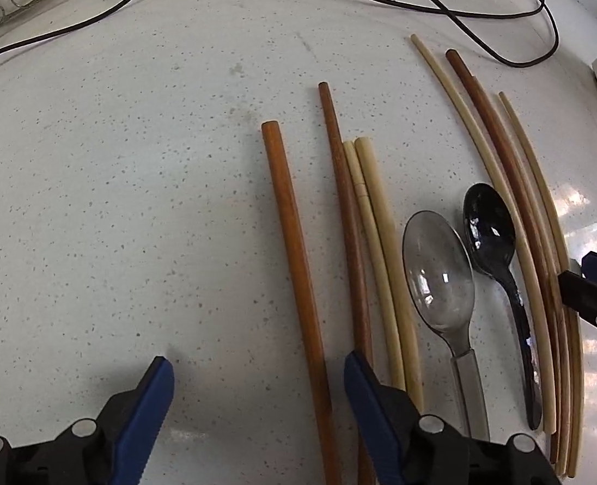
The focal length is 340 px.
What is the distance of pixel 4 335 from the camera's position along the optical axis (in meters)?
0.11

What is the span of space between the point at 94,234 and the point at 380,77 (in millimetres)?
162

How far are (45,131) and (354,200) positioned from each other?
16.4 centimetres

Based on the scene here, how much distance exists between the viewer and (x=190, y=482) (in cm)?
10.4

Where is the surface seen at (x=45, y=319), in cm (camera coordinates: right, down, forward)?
(-11.0, 3.1, 11.3)

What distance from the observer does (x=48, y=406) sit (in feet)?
0.34

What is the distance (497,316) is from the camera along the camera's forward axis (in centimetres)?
13.6

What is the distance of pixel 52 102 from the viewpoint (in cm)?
14.1

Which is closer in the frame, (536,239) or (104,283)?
(104,283)

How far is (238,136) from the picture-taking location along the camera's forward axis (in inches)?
5.65

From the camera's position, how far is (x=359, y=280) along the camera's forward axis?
0.13 m

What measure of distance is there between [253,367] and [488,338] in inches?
4.23

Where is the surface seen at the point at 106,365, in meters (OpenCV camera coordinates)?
(-0.077, 0.049, 0.113)

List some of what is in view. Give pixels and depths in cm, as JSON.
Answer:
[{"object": "outermost reddish-brown chopstick", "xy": [299, 286], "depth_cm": 12.6}]

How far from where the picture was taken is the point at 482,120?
0.17 metres

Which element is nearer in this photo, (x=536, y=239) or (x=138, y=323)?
(x=138, y=323)

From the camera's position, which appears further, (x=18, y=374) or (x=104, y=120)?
(x=104, y=120)

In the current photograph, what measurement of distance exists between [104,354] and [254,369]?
0.204 ft
